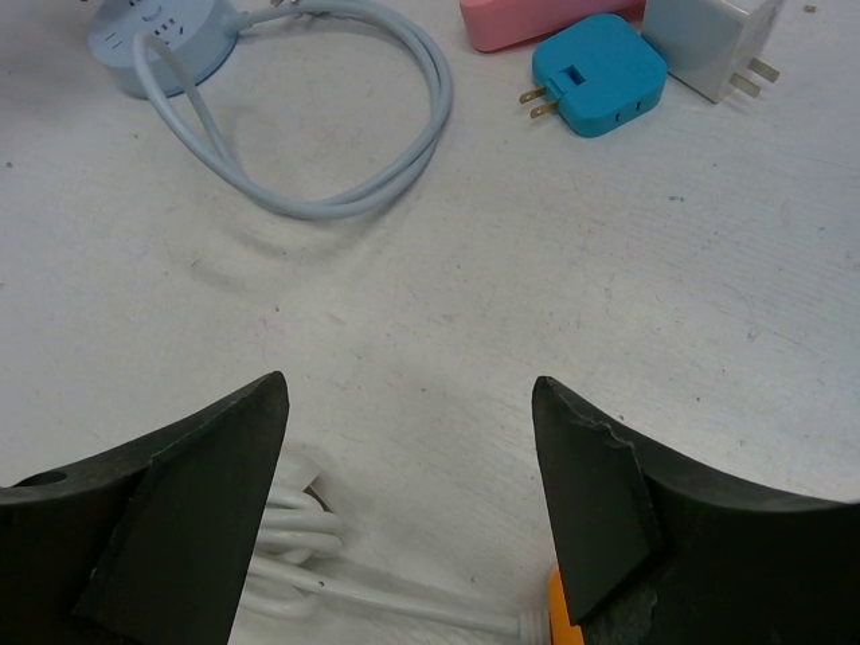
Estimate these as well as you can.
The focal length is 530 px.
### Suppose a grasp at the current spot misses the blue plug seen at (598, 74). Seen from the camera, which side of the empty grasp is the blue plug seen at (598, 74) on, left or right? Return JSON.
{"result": "right"}

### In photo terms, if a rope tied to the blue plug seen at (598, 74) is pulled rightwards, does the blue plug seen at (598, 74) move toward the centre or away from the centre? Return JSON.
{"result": "away from the centre"}

